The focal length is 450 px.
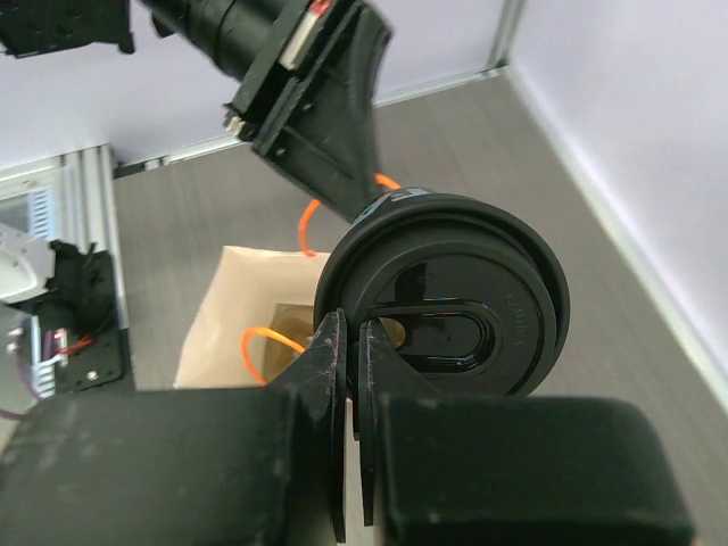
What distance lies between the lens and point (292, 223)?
682 millimetres

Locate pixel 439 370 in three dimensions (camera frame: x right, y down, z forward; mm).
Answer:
(25, 33, 152)

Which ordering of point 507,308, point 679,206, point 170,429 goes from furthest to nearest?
1. point 679,206
2. point 507,308
3. point 170,429

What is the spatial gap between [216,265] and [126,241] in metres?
0.151

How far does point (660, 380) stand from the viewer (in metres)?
0.572

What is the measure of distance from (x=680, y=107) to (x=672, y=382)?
1.133ft

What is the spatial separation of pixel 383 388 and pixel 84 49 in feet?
2.388

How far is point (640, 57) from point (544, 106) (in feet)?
0.674

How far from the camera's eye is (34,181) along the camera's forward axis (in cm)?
72.0

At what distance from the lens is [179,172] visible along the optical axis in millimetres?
728

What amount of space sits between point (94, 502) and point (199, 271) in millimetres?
659

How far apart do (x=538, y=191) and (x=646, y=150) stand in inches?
6.03

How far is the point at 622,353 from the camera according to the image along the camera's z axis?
588mm

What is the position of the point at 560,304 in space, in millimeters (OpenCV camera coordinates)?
(67, 11, 152)

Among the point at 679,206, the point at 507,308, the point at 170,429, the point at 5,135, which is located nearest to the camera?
the point at 170,429

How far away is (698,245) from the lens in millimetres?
566

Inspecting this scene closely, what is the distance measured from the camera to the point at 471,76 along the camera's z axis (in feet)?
2.739

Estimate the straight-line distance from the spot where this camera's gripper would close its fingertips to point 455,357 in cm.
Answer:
3.6

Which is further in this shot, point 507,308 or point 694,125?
point 694,125

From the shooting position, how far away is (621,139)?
0.638m

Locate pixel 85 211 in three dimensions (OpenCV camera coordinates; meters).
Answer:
(-0.441, -0.097, 0.696)

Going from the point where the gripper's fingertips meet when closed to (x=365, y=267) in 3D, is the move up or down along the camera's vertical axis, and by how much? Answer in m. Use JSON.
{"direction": "up", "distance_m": 0.019}

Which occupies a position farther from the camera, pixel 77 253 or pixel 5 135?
pixel 5 135

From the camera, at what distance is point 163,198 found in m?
0.706

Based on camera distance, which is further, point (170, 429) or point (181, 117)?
point (181, 117)

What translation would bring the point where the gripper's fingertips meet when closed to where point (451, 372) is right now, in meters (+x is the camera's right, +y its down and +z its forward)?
(0.032, 0.016, 0.003)

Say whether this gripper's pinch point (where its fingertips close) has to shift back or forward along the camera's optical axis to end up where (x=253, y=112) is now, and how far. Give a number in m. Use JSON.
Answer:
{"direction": "forward", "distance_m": 0.093}
